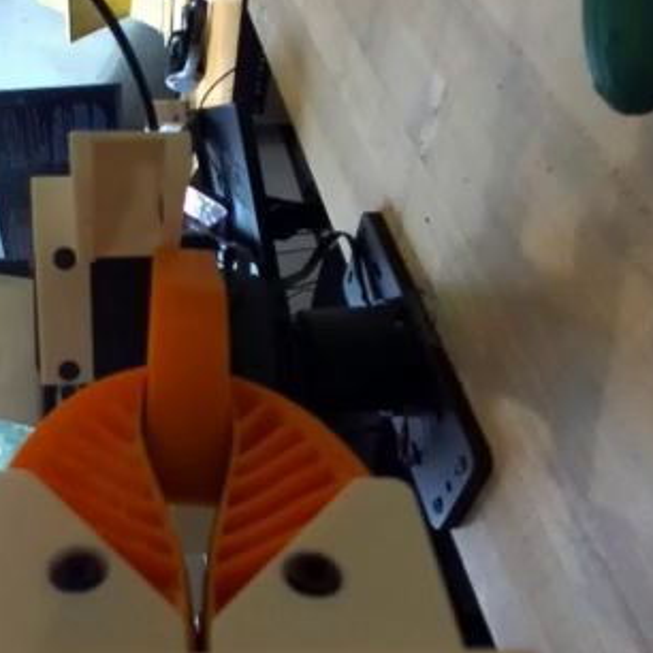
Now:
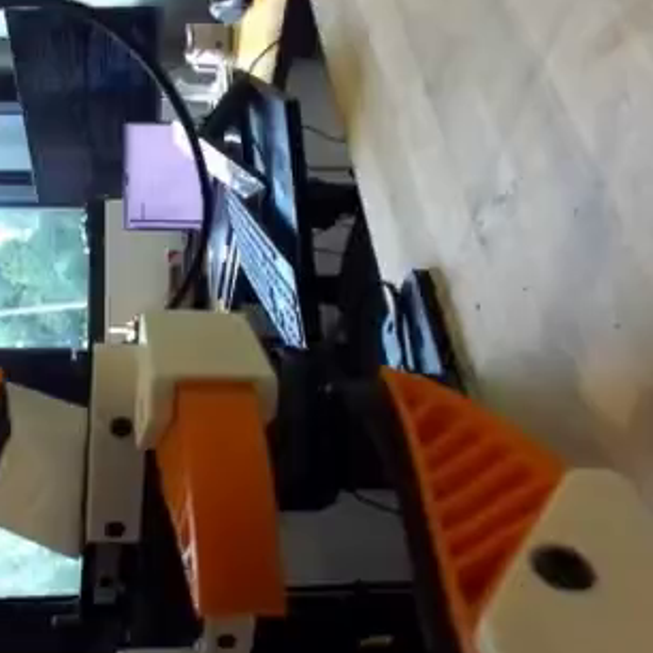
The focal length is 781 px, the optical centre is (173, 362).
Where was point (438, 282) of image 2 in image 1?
[390, 218]
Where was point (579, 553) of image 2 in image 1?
on the gripper
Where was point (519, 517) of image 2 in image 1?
on the gripper
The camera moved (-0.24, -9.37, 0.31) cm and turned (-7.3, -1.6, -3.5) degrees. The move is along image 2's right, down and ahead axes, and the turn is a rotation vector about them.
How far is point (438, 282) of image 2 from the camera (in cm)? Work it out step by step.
Same point in image 1: (390, 218)
Lens distortion: small
Without the rotation = (390, 218) rotated by (7.3, 1.6, 3.5) degrees = (433, 125)
Parallax in y = 125 − 282 = -157 px
Pixels from centre = 125 − 362 = -237 px
Depth = (focal length × move down − pixels from centre × move ahead) ÷ parallax = (781 × (-9.37) − (-237) × 0.31) ÷ (-157) = (-7317.97 − (-73.47)) ÷ (-157) = -7244.5 ÷ (-157) = 46.1 cm
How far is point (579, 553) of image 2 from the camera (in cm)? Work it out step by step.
Same point in image 1: it moves with the camera, so can't triangulate
Depth ≈ 11.4 cm
